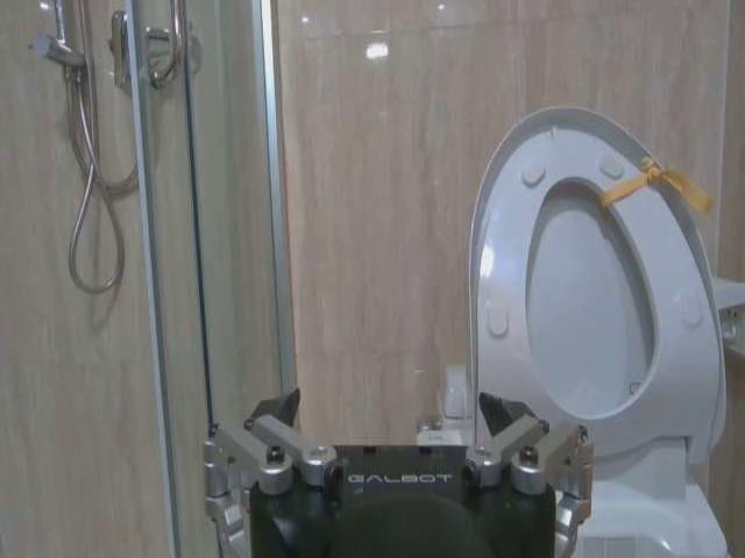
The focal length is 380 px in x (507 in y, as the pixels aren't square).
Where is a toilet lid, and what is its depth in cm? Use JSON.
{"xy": [596, 322], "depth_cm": 65.7}
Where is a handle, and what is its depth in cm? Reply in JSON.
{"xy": [161, 76], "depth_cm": 55.3}
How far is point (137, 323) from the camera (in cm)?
98.8
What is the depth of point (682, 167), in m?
0.893
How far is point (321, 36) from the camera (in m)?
0.945
